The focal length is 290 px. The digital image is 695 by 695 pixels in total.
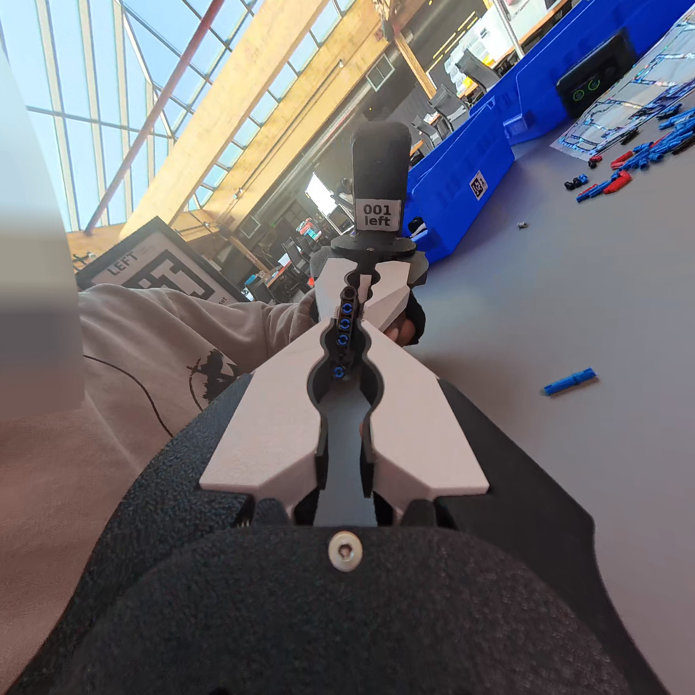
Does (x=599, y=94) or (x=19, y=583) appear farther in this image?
(x=599, y=94)

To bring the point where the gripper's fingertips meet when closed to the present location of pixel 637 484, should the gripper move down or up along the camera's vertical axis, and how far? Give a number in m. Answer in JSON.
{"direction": "down", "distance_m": 0.067}

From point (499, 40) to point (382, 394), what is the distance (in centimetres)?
475.4

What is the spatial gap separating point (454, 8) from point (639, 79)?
6815 mm

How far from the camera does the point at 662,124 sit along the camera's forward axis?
0.260 m

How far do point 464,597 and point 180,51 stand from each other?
23.748 feet

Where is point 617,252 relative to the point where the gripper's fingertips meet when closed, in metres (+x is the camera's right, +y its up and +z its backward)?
(0.186, 0.051, -0.048)

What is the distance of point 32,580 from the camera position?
17.0cm

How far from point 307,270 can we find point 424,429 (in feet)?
16.088

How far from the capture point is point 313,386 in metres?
0.093

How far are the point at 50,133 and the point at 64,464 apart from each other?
6.765 metres

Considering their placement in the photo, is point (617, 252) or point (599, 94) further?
point (599, 94)

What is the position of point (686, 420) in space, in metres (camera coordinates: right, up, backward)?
(0.134, -0.029, -0.115)

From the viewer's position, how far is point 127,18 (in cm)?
437.8

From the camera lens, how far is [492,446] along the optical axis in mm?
72

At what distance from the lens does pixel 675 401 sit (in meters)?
0.122

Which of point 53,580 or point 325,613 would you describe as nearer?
point 325,613

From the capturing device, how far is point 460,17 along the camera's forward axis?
4.680 meters

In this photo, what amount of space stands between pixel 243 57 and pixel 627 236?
6006mm

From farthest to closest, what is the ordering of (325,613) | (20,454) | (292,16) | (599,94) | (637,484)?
(292,16) > (599,94) > (20,454) > (637,484) > (325,613)

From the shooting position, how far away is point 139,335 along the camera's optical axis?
339 mm

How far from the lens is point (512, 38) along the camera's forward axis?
202.7 cm

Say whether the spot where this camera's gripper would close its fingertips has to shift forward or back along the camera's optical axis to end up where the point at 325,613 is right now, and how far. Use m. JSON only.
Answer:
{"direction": "back", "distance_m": 0.110}

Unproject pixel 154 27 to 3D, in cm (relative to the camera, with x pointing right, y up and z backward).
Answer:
(-299.9, 497.2, -452.8)

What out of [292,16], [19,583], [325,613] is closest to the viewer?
[325,613]

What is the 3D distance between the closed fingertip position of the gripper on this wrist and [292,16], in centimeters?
596.6

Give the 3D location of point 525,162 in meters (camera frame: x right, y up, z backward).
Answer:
(0.282, 0.294, -0.463)
